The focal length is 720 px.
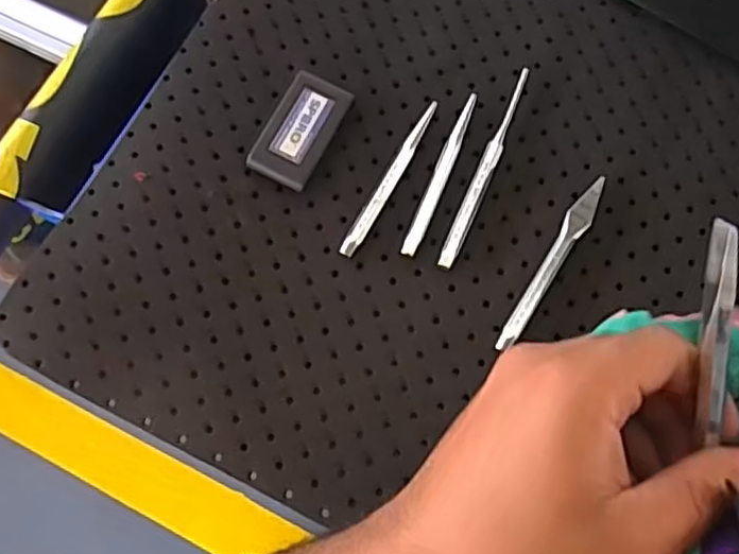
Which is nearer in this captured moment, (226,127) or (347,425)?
(347,425)

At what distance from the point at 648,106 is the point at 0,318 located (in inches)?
16.67

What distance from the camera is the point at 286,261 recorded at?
444mm

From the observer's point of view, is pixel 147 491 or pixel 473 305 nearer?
pixel 473 305

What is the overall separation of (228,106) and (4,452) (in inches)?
48.33

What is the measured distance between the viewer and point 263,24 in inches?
19.06

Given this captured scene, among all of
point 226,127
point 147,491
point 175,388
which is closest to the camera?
point 175,388

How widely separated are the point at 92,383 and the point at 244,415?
90 mm

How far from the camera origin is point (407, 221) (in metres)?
0.45

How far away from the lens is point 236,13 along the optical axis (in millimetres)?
486

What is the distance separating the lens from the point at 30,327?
424 mm

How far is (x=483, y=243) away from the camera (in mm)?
445

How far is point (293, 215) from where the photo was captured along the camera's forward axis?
17.81 inches

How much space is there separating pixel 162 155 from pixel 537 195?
24.0 centimetres

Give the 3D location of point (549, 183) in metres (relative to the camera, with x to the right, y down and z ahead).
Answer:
(0.115, -0.060, 0.454)

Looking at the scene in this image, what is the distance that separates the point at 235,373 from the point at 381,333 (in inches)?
3.49

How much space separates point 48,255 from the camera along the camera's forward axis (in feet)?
1.43

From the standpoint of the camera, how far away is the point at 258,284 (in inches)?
17.28

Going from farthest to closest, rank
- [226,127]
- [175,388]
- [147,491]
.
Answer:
1. [147,491]
2. [226,127]
3. [175,388]

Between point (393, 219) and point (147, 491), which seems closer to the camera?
point (393, 219)

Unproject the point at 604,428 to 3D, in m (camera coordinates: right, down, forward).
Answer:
(0.074, 0.047, 0.228)

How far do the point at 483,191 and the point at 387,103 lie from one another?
8.9cm

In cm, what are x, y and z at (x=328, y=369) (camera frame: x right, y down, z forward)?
(-2.4, 5.4, 42.8)
